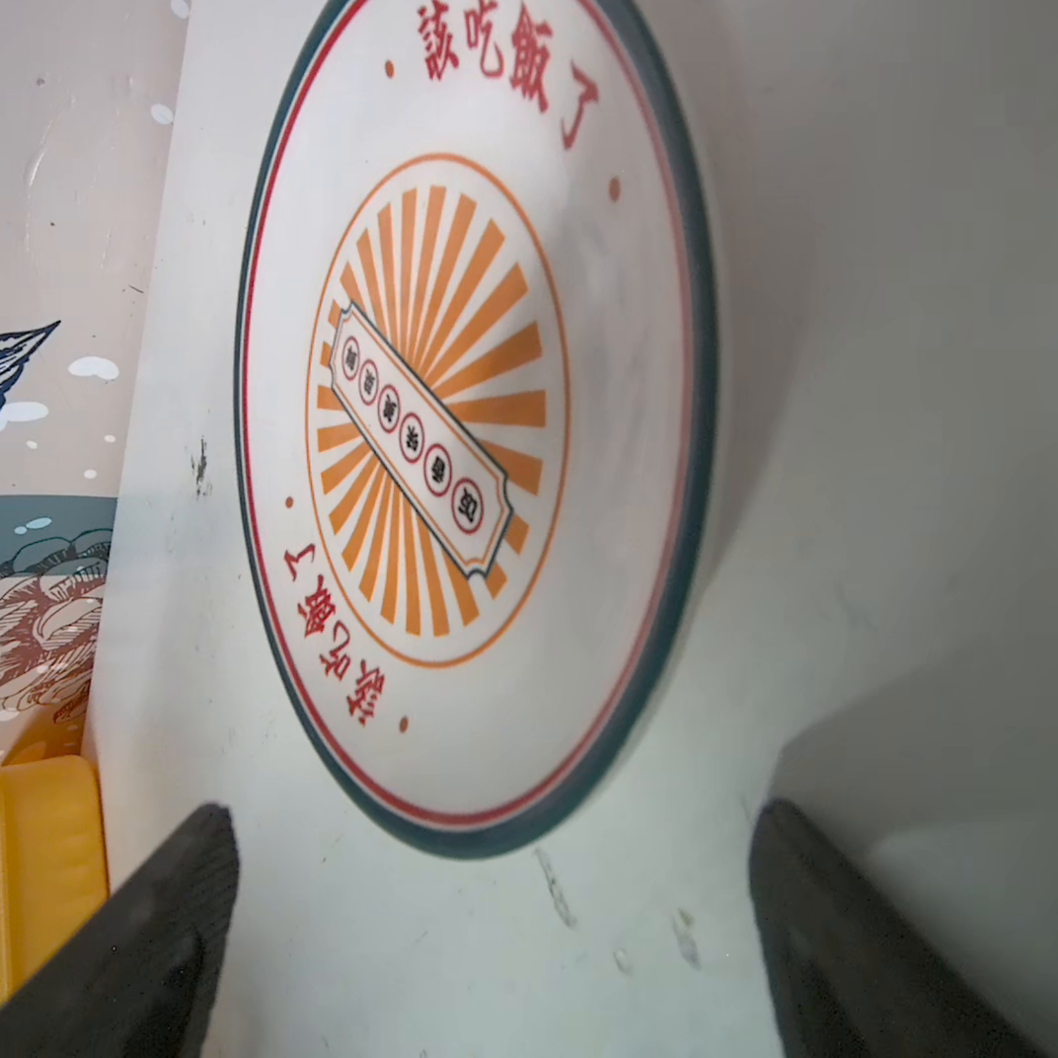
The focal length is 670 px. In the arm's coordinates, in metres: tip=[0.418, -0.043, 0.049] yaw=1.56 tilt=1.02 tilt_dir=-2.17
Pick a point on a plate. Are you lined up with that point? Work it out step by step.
Plate: at (476, 303)
Where the gripper would land if it went straight down: (568, 803)
Offset right in the image ≈ -0.037 m
Offset up in the image ≈ 0.082 m
Image right, in the arm's axes = (cos(yaw), sin(yaw)) = (cos(1.56), sin(1.56)) = (0.011, 1.000)
Image up, in the arm's axes = (-sin(yaw), cos(yaw)) = (-1.000, 0.011)
Move = offset right · image right + offset up · image up = -0.037 · (0.011, 1.000) + 0.082 · (-1.000, 0.011) = (-0.082, -0.036) m
New position = tip + move = (0.418, -0.043) + (-0.082, -0.036) = (0.336, -0.079) m
Distance to move = √((-0.082)² + (-0.036)²) = 0.090 m
Lined up (within 0.02 m)? 0.090 ≥ 0.02, so no
